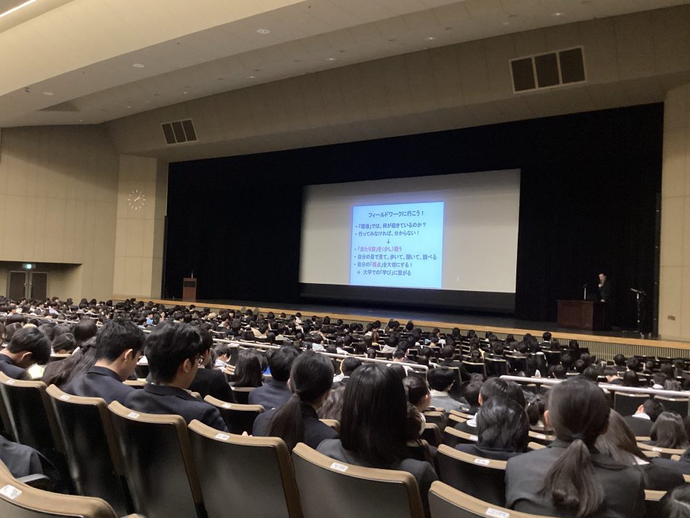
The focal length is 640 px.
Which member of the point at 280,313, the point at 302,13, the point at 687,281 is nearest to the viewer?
the point at 302,13

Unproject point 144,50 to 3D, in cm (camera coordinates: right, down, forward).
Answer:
(-364, -379, 1162)

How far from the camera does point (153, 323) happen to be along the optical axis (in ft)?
33.8

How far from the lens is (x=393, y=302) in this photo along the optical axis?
19197 millimetres

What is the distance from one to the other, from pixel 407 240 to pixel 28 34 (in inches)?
418

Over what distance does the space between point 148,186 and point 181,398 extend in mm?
19843

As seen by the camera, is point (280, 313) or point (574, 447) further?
point (280, 313)

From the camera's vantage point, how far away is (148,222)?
2142 centimetres

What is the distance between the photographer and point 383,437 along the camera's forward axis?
81.3 inches

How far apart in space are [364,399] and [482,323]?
13484 mm

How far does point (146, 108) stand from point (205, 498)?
17.0 m

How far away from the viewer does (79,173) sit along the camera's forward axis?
2103cm

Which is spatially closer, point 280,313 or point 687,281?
point 687,281

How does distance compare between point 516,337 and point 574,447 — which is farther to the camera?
point 516,337

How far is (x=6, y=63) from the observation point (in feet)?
45.7

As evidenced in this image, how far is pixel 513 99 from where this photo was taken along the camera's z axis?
13210mm

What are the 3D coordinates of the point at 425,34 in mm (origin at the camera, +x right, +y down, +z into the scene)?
(1460, -4088, 11727)

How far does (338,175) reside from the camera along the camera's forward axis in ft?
61.8

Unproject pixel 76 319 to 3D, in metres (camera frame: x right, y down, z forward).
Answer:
(-4.43, 1.00, 10.56)

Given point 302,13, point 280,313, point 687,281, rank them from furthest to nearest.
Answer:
point 280,313 > point 687,281 > point 302,13

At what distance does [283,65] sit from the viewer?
1370 cm

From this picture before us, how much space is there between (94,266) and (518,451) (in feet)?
67.7

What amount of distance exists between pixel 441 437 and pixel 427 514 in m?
1.54
